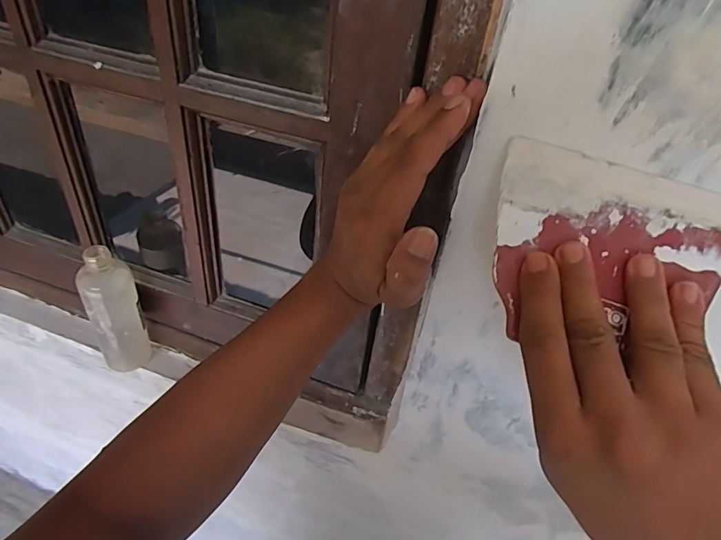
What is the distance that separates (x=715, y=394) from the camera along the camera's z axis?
19.9cm

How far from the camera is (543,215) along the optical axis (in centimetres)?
24.2

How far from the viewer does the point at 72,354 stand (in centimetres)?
54.8

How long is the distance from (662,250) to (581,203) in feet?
0.153

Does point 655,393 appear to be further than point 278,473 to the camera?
No

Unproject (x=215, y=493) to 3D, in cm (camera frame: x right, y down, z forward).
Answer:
(-10.7, 16.5, 33.7)

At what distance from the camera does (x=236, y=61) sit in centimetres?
35.4

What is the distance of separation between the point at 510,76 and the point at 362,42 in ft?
0.314

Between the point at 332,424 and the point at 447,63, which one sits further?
the point at 332,424

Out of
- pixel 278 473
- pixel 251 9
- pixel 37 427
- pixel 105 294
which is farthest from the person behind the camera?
pixel 37 427

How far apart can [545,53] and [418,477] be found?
41.2 cm

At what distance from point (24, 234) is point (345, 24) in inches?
18.27

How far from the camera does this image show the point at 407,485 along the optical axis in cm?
49.1

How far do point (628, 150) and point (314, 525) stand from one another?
622 mm

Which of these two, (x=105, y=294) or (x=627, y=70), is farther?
(x=105, y=294)

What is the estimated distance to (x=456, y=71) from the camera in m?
0.267

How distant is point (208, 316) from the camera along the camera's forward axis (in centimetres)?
48.6

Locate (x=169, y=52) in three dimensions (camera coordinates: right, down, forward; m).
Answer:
(-0.135, -0.154, 0.323)

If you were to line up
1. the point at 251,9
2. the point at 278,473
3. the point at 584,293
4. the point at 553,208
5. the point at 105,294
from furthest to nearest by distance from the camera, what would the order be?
the point at 278,473 → the point at 105,294 → the point at 251,9 → the point at 553,208 → the point at 584,293

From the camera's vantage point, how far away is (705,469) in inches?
7.16

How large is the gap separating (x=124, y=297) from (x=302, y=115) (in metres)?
0.278

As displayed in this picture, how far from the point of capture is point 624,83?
8.57 inches

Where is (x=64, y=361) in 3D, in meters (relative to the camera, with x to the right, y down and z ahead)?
(-0.372, 0.116, 0.573)
